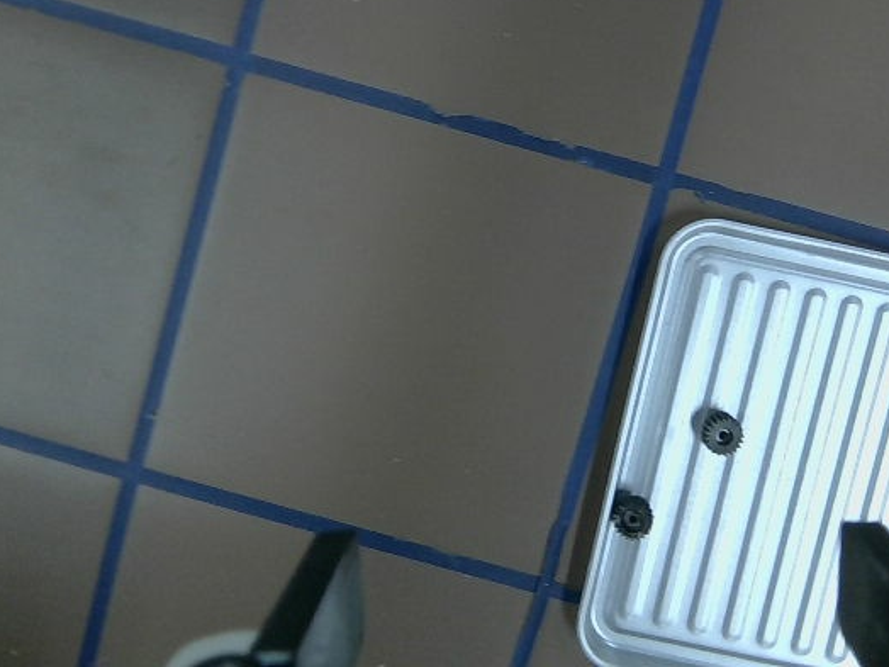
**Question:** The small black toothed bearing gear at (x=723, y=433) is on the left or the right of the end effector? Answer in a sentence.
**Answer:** Horizontally, the small black toothed bearing gear at (x=723, y=433) is offset from the gripper to the right.

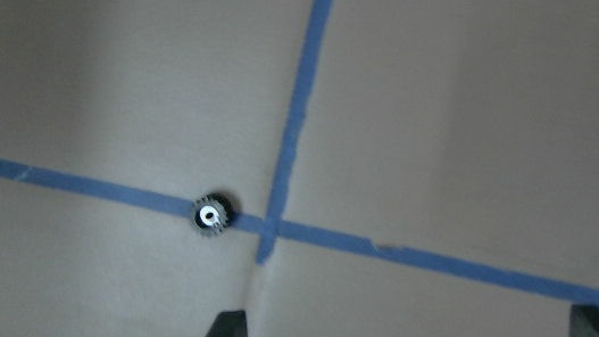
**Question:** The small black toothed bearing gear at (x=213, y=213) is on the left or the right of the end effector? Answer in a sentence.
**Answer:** Horizontally, the small black toothed bearing gear at (x=213, y=213) is offset from the gripper to the left.

